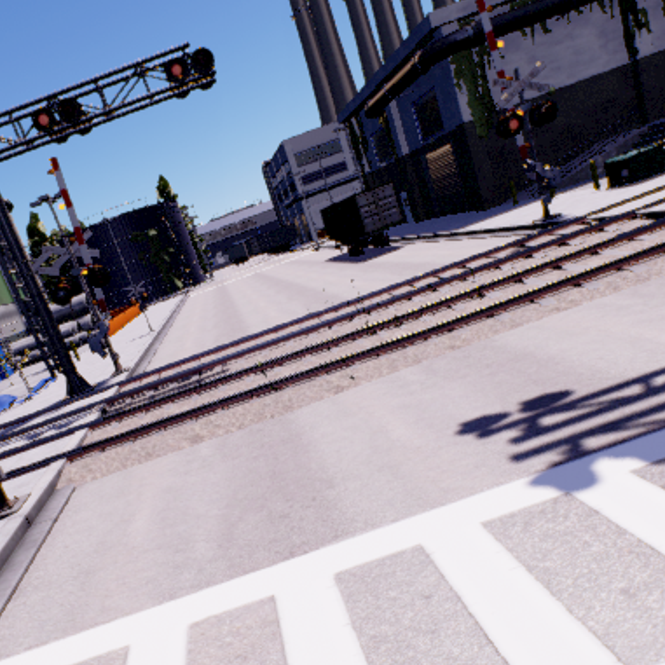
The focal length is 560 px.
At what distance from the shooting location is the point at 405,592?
4483 mm

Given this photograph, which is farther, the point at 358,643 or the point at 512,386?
the point at 512,386

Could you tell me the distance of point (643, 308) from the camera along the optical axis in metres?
9.81

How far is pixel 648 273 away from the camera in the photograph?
1155 cm

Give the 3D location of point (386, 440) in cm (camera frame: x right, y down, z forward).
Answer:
(67, 147, 753)

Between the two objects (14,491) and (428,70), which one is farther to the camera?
(428,70)

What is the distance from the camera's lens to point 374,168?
50116 mm

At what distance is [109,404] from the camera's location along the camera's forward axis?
47.9ft

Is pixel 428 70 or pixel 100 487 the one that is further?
pixel 428 70

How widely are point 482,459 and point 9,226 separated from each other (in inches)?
637

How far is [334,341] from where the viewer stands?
13296 millimetres

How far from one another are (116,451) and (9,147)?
1119 cm

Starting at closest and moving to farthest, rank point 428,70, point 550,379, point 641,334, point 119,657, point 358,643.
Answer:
point 358,643
point 119,657
point 550,379
point 641,334
point 428,70

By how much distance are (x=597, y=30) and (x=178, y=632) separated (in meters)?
39.1

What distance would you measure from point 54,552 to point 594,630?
640 centimetres

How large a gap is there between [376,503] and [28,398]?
742 inches

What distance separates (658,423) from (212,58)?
1534cm

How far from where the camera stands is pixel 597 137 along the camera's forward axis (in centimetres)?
3594

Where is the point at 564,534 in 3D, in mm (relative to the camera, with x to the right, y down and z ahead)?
(1832, 1659, 4733)

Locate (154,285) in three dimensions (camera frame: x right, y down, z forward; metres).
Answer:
(-24.59, -6.30, 74.47)

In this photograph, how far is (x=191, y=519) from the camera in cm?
680

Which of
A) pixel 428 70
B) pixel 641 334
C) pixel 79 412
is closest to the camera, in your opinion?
pixel 641 334

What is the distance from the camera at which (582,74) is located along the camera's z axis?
35.2 metres
